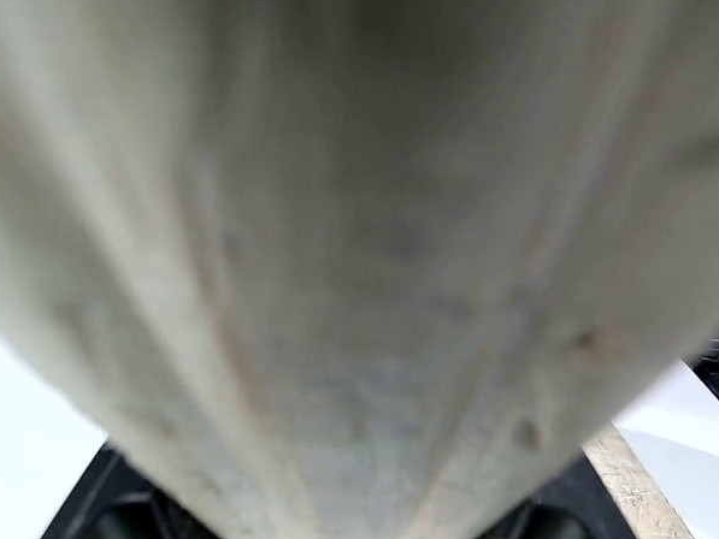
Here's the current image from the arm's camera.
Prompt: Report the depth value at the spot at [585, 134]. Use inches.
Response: 2.6

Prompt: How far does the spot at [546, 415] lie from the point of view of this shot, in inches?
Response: 2.6

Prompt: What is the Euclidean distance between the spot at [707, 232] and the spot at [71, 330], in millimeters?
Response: 117

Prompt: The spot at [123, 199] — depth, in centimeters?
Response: 6.5

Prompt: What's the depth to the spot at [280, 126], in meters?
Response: 0.063

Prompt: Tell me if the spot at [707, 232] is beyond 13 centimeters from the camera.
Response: Nope.

